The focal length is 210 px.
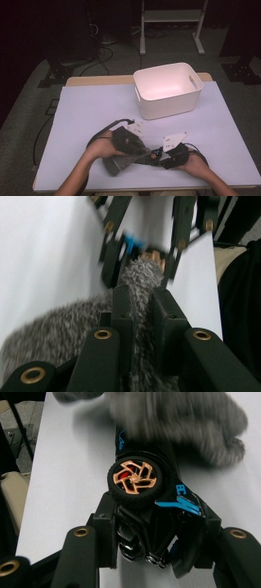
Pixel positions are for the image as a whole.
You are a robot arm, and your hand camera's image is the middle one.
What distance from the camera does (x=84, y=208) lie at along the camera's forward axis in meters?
0.219

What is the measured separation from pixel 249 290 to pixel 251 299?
1.8 centimetres

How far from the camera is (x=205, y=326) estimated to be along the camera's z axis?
0.645ft

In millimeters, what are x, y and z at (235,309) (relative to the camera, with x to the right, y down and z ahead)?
(146, 21, 293)

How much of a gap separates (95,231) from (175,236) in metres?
0.098

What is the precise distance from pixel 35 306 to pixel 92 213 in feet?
0.373

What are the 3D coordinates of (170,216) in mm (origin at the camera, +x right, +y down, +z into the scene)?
(45, -87, 230)

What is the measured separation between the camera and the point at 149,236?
0.218 meters

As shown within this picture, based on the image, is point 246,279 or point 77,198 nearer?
point 77,198

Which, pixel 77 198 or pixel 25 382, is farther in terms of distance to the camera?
pixel 77 198

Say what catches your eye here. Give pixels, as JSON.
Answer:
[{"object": "cloth", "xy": [76, 331]}]

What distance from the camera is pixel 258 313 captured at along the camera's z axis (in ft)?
0.879

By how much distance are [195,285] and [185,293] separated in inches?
0.54

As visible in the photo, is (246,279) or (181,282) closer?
(181,282)

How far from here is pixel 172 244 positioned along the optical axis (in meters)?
0.150

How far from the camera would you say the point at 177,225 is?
0.144 metres

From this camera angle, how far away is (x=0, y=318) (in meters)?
0.174

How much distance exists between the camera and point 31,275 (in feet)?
0.620
